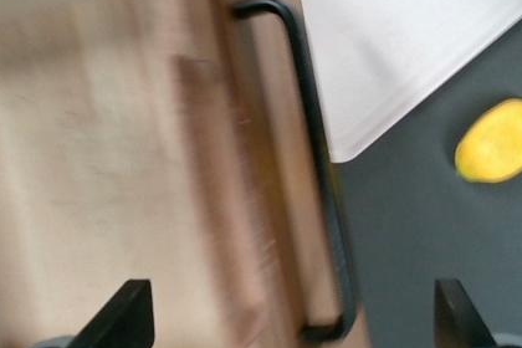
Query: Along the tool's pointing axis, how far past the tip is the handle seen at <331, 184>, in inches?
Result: About 2 inches
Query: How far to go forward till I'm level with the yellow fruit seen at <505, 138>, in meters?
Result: About 0.27 meters
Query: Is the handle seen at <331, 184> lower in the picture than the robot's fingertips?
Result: No
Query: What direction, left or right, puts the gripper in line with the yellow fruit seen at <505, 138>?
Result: Right
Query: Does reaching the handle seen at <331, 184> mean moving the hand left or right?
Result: Right
